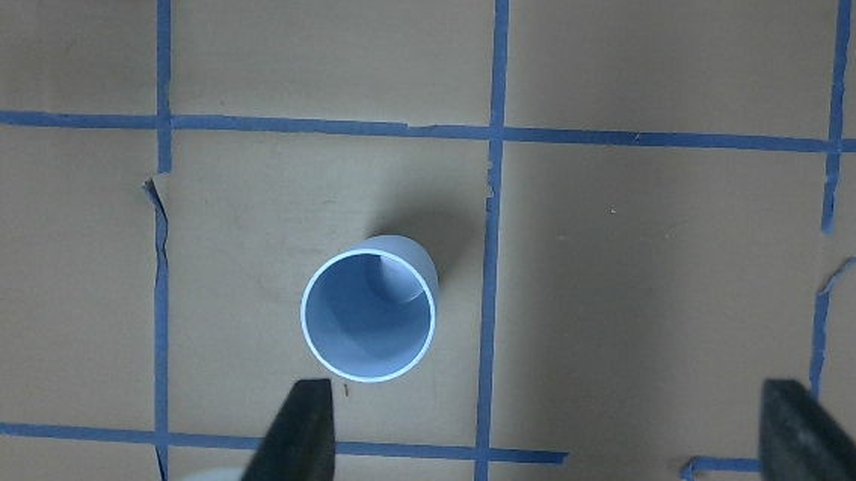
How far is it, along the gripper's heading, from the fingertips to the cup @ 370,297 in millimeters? 337
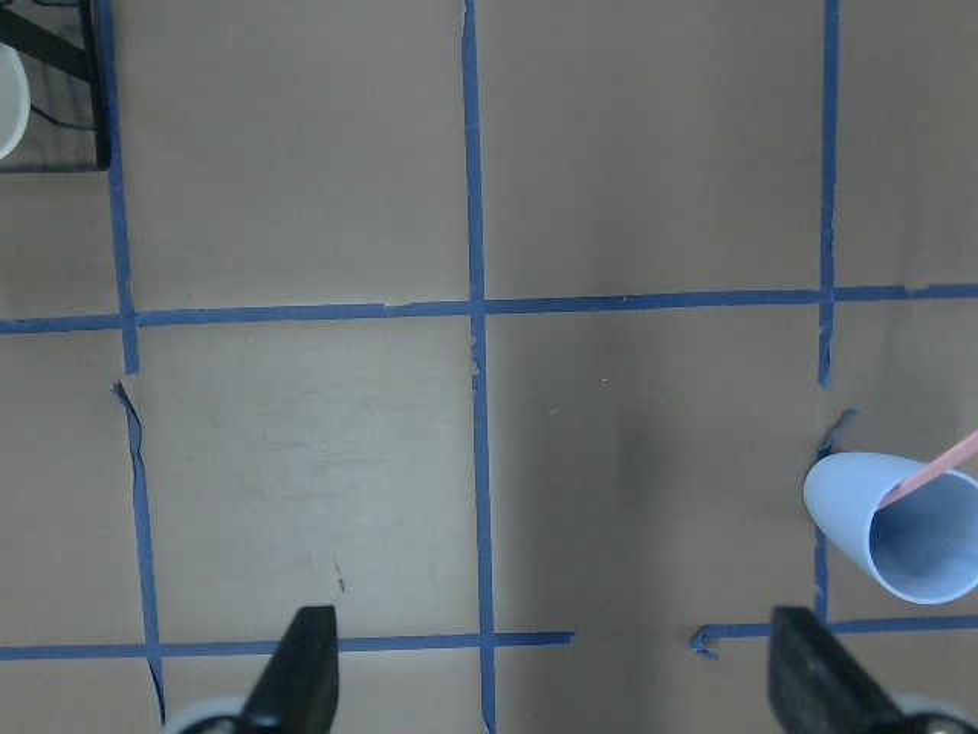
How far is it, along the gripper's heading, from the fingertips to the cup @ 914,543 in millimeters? 285
